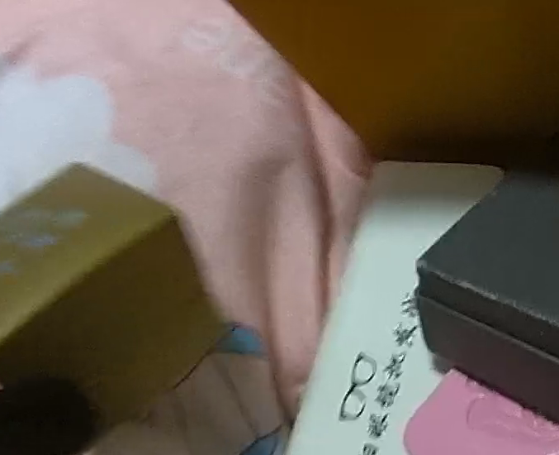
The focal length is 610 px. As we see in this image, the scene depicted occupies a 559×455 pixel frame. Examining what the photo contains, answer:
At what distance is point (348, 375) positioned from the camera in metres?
0.19

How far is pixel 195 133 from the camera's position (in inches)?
8.06

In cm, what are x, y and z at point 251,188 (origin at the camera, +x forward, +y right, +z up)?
(20.5, -0.9, 1.3)

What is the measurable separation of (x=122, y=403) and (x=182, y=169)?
0.281ft

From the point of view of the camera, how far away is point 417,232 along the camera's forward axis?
0.632ft

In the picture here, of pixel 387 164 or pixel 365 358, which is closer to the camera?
pixel 365 358

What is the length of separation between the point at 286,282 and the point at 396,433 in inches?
2.57

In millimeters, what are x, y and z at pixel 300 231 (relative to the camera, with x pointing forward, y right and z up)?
(213, 7, -1)

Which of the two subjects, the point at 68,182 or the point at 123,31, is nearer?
the point at 68,182

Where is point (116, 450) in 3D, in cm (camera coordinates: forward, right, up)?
(17.2, -5.0, -6.4)

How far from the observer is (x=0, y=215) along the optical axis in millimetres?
153

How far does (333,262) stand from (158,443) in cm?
8.7

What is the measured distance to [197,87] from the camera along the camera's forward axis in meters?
0.21

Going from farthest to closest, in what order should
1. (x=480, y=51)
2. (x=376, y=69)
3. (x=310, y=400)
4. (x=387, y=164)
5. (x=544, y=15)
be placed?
(x=387, y=164) > (x=310, y=400) > (x=376, y=69) > (x=480, y=51) > (x=544, y=15)

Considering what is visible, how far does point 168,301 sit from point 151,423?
6.3 cm

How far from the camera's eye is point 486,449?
0.443ft

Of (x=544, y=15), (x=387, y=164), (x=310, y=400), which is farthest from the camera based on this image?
(x=387, y=164)

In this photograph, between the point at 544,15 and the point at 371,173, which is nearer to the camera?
the point at 544,15

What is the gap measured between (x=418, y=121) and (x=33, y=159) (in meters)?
0.13

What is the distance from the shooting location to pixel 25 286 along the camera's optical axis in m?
0.12

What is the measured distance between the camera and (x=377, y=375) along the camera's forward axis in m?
0.18

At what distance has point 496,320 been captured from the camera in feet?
0.42

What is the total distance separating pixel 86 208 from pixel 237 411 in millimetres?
86
